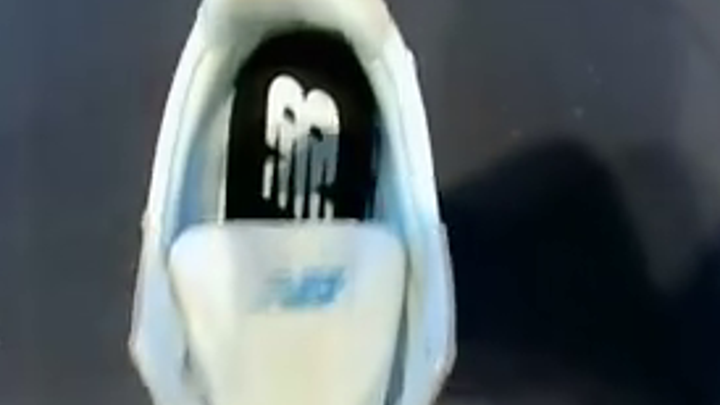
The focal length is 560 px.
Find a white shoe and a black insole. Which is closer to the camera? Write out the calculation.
White shoe: at (292, 309), depth ≈ 15.2 cm
Black insole: at (303, 106), depth ≈ 20.9 cm
Compare the depths: 15.2 < 20.9
Closer: white shoe
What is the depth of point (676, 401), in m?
0.237
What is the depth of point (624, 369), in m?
0.241
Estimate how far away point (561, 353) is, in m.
0.244
